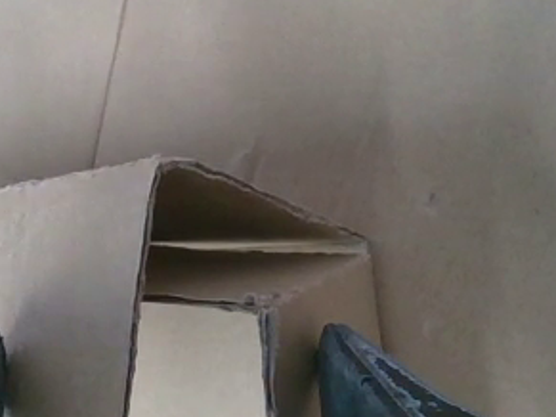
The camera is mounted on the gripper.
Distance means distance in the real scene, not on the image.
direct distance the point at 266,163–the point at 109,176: 0.059 metres
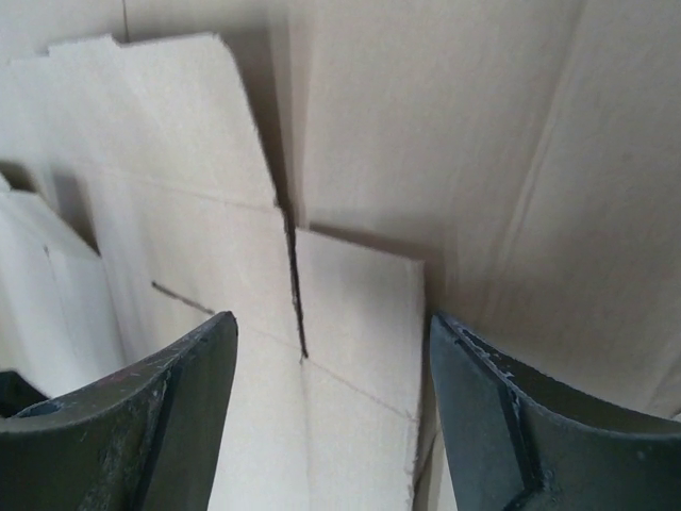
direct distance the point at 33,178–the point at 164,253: 0.155 metres
